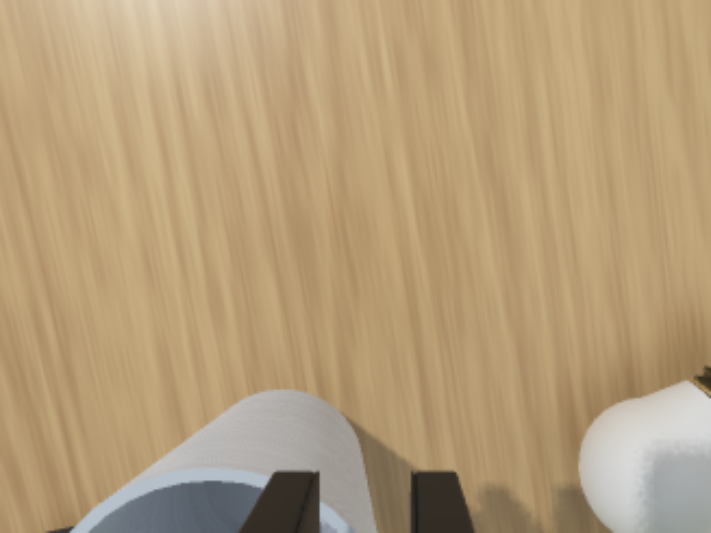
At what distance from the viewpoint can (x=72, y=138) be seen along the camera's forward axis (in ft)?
0.701

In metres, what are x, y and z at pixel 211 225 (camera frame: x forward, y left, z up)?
(0.215, 0.048, 0.015)

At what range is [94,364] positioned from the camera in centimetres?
22.6

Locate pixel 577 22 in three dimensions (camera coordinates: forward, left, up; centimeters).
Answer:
(19.4, -7.4, 8.2)

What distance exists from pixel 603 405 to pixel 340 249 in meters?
0.110

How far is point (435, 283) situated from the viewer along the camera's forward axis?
0.696 feet

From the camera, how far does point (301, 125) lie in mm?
207

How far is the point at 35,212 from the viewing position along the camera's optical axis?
219 mm

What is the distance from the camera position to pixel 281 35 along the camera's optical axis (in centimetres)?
20.3

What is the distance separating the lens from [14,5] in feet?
0.683

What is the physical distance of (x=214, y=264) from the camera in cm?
21.7
